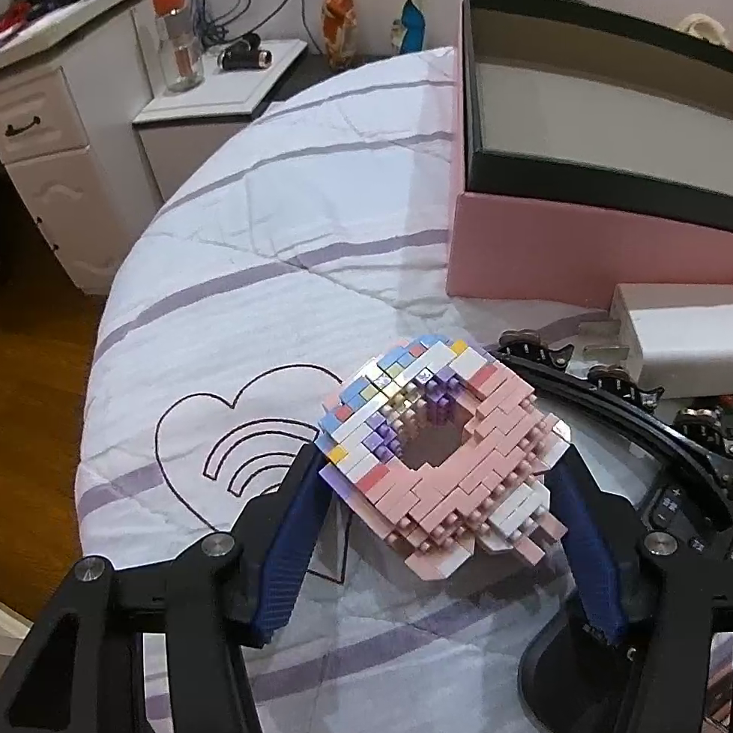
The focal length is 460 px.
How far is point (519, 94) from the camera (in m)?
0.257
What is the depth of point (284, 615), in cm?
7.3
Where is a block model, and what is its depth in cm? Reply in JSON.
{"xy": [484, 496], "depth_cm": 9.3}
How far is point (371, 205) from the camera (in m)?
0.186
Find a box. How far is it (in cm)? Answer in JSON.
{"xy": [622, 148], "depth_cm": 23.2}
